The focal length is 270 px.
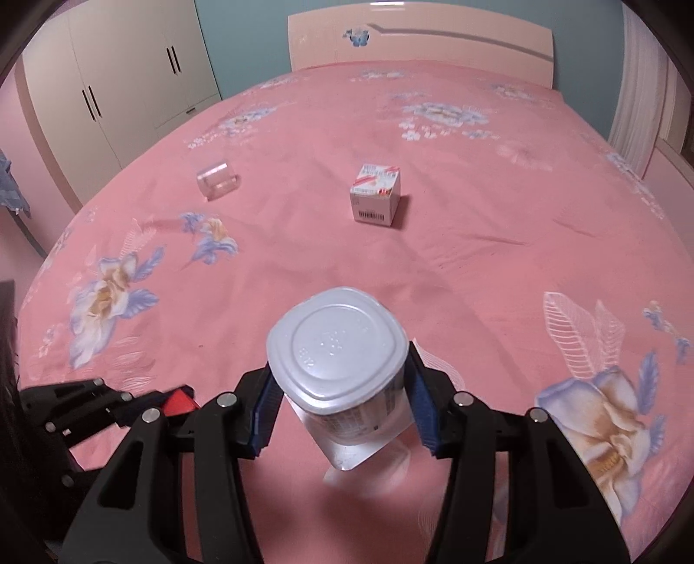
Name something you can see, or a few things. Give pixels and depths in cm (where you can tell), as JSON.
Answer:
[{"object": "printed cardboard box", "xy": [377, 194], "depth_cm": 25.8}, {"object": "bedsheet", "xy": [477, 268], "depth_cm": 22.7}, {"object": "yogurt cup", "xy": [342, 369], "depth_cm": 8.4}, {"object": "clear glossy plastic cup", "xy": [216, 180]}]

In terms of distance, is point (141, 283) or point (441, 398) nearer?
point (441, 398)

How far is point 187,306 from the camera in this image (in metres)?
0.244

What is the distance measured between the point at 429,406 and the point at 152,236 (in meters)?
0.431

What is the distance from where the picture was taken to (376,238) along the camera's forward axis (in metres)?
0.272

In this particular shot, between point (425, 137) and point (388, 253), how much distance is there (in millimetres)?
306

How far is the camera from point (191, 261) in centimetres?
28.1

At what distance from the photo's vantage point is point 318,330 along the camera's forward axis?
0.093 meters

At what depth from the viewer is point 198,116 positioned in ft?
2.900

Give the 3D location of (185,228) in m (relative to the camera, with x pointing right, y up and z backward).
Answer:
(-0.222, 0.079, -0.320)

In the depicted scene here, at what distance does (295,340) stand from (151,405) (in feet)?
0.375

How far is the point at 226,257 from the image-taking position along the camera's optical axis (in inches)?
10.88

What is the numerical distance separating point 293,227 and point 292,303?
10.4 centimetres

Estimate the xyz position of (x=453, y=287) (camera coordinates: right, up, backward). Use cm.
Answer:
(9.6, -0.2, -22.0)

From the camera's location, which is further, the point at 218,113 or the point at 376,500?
the point at 218,113

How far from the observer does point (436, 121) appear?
1.557ft

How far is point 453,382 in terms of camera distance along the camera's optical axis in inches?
6.66

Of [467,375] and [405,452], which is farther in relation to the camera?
[467,375]
